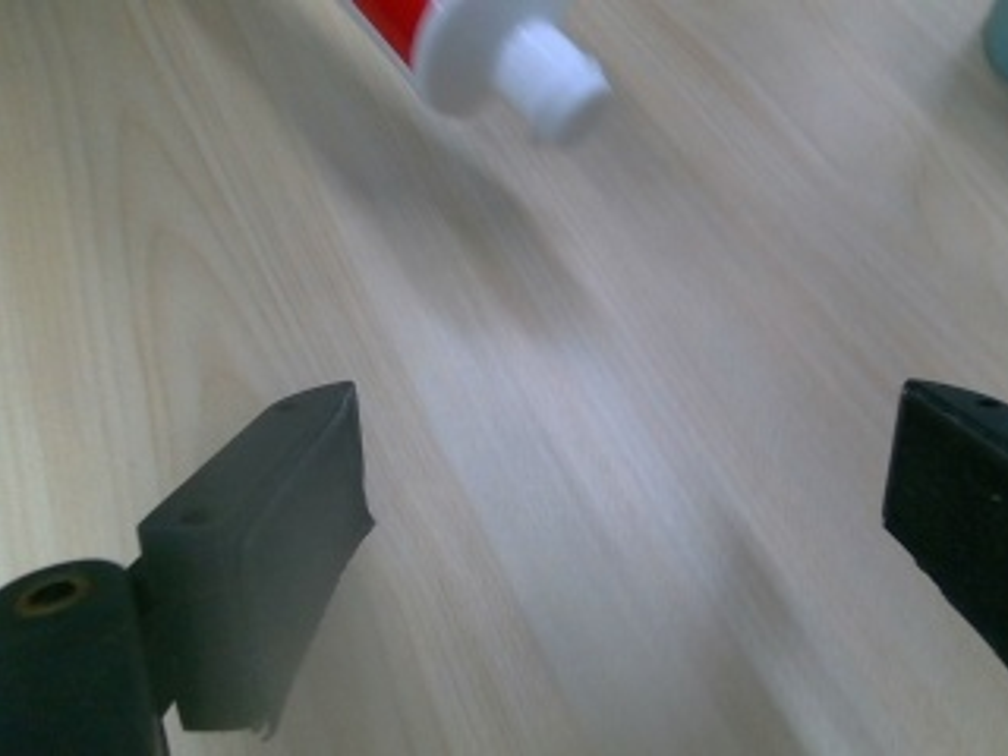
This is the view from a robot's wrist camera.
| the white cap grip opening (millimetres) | 14 |
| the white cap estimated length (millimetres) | 21 |
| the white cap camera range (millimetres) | 127 |
